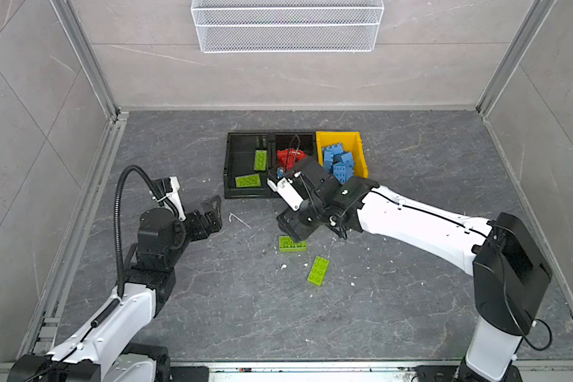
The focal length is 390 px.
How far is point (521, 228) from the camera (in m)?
0.490
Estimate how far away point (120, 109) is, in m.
1.262
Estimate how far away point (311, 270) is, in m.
0.894
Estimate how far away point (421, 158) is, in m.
1.115
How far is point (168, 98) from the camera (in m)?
1.235
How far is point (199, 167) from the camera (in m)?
1.096
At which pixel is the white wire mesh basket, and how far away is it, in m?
(238, 23), 1.025 m
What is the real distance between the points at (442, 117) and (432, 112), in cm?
3.6
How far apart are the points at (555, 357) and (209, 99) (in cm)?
107.5
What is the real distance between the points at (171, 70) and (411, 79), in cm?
72.0
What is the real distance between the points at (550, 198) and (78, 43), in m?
1.295
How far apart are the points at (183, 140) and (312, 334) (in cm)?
63.9
